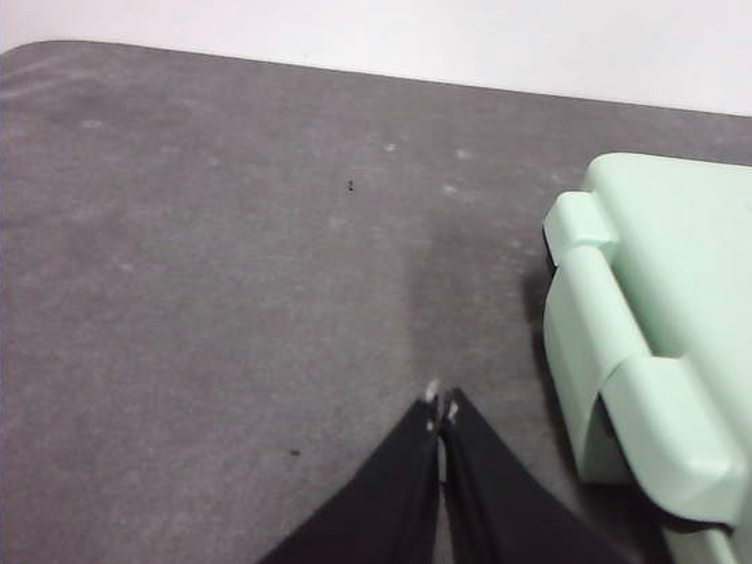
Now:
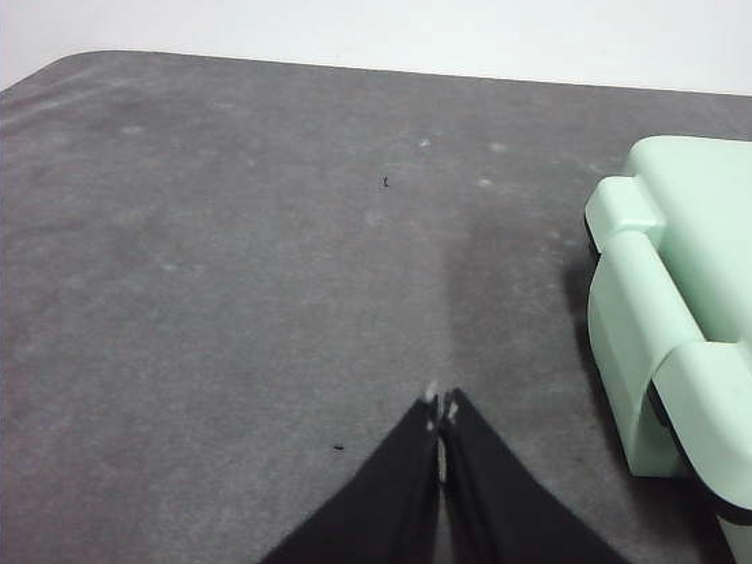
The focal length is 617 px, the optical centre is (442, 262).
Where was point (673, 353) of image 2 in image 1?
[621, 366]
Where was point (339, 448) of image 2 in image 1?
[296, 453]
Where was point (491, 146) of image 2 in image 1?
[456, 153]
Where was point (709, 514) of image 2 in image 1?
[652, 521]
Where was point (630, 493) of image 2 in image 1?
[578, 499]
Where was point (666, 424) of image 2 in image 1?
[611, 434]
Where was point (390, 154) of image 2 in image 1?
[356, 158]
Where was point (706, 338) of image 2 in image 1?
[652, 352]
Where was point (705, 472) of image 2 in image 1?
[647, 481]
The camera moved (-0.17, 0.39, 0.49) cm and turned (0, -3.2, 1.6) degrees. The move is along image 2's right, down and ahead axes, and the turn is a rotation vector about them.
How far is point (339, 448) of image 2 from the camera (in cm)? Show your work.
In image 1: (296, 453)
Lens distortion: small
Without the rotation = (296, 453) rotated by (0, 3.2, -1.6) degrees = (337, 454)
Disparity in y = 454 - 448 = 6 px, too small to triangulate
Estimated depth ≈ 25.5 cm
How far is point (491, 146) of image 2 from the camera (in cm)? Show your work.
In image 1: (456, 153)
Lens distortion: small
Without the rotation = (456, 153) rotated by (0, 3.2, -1.6) degrees = (487, 152)
Disparity in y = 152 - 146 = 6 px, too small to triangulate
Estimated depth ≈ 53.0 cm
